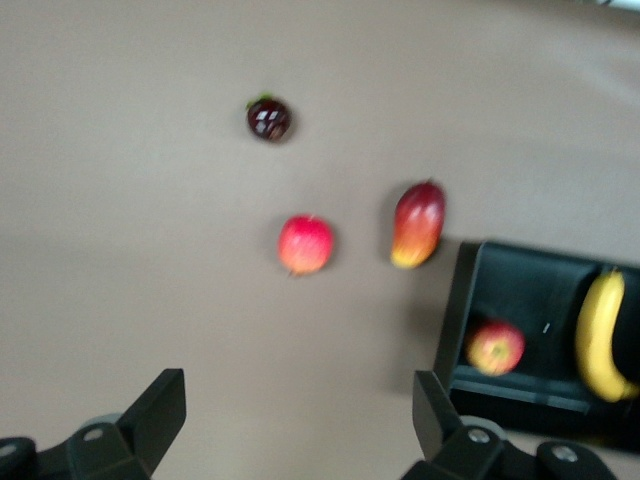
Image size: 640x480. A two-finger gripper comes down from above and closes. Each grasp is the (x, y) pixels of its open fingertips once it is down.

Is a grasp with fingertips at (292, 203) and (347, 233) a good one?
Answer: No

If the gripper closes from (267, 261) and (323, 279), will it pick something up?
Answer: No

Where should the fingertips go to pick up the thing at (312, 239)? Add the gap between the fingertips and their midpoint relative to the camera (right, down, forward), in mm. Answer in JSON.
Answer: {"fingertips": [[279, 222], [328, 265]], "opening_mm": 90, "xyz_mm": [-26, 0, 541]}

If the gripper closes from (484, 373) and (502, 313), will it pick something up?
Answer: Yes

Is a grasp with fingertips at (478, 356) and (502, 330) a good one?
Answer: No

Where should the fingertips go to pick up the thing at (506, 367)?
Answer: [[467, 366], [513, 320]]

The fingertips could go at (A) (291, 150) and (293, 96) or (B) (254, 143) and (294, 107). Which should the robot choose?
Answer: B

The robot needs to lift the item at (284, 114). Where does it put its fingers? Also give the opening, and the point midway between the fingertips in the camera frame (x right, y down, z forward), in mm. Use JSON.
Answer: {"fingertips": [[250, 140], [292, 102]], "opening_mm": 79, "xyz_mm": [-73, -172, 544]}

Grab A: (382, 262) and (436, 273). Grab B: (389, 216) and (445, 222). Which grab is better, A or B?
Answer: B

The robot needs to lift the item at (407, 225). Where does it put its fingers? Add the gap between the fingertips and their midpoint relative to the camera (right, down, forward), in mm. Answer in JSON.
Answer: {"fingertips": [[389, 227], [445, 221]], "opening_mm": 78, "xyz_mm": [132, -28, 541]}

